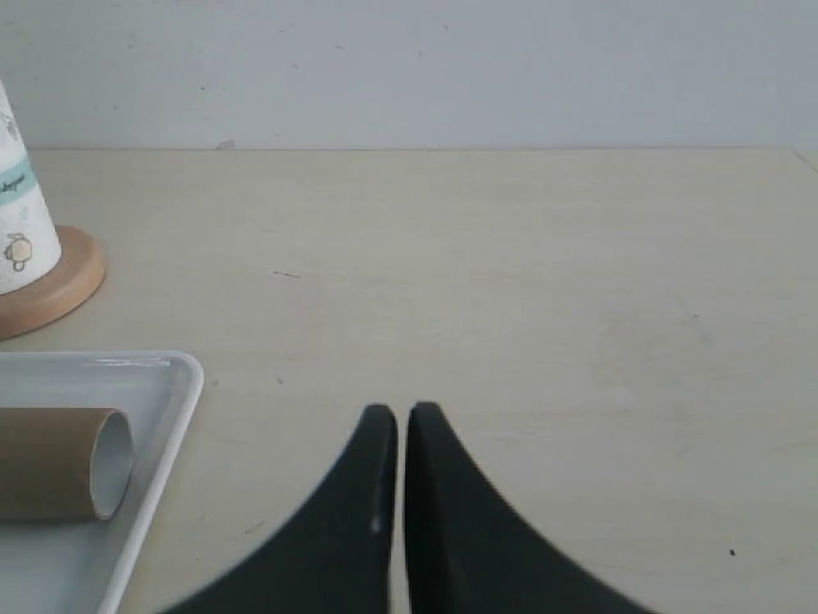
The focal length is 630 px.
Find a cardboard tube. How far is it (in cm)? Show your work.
Location: (67, 457)
Endpoints: (66, 408), (66, 519)
Size in pixels = 519 - 408 = 111 px
Physical size ≈ 5.1 cm
Distance = focal length * physical size / size in pixels = 630 * 5.1 / 111 = 28.9 cm
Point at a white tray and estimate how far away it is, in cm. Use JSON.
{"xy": [58, 568], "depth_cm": 29.0}
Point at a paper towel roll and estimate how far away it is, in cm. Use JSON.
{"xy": [30, 243], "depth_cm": 43.3}
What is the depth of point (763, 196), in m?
0.575
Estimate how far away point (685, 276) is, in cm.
47.2
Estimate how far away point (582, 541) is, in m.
0.296
